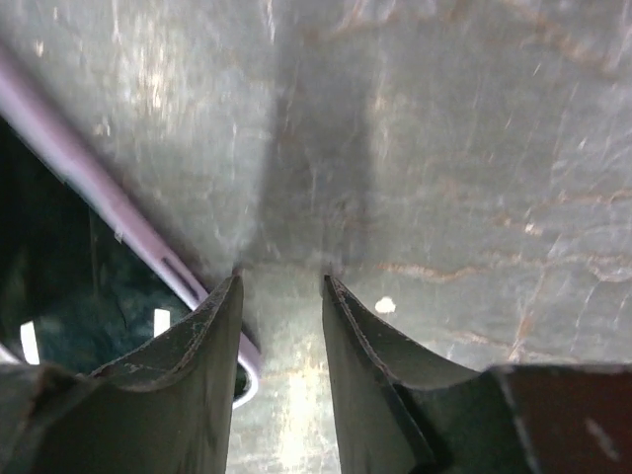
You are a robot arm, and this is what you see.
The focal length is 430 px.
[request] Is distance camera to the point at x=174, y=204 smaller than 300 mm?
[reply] yes
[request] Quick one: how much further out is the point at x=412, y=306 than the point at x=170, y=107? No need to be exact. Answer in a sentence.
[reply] From the viewpoint, the point at x=412, y=306 is farther than the point at x=170, y=107 by approximately 35 mm.
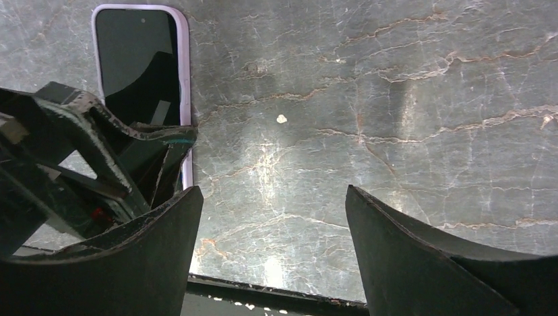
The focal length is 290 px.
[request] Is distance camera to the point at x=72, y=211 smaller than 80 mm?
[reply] no
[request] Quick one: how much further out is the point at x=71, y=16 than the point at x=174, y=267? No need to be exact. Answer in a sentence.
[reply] From the viewpoint, the point at x=71, y=16 is farther than the point at x=174, y=267 by approximately 120 mm.
